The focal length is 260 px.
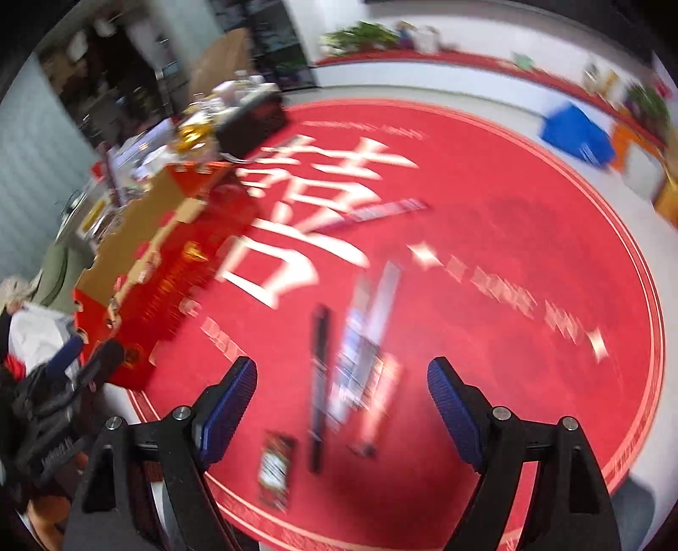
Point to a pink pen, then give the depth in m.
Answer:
(381, 211), 0.277 m

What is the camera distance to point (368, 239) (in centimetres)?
26.2

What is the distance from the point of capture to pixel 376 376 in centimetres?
19.5

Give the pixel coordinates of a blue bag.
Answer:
(576, 131)

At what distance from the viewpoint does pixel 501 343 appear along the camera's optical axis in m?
0.18

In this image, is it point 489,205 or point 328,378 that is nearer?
point 328,378

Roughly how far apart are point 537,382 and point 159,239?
0.57 metres

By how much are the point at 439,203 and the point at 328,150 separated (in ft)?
0.69

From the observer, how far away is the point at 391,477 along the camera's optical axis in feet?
0.50

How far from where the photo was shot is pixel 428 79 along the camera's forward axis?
1144 millimetres

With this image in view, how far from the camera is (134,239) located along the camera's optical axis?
367 millimetres

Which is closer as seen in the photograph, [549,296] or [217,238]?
[549,296]

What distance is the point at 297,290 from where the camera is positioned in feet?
0.83

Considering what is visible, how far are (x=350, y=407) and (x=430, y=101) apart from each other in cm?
160.1

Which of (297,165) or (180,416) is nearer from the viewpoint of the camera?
(180,416)

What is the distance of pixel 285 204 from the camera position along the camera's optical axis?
328 millimetres

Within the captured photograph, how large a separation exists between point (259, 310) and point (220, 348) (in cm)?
5.8

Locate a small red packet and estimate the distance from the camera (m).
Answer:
[275, 471], 0.169 m

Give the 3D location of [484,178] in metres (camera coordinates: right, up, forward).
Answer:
(0.176, 0.137, 0.266)

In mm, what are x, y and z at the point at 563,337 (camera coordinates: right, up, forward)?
(190, -41, 162)

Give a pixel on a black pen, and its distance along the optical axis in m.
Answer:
(319, 372), 0.208 m

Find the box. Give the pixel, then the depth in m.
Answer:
(161, 263), 0.226 m
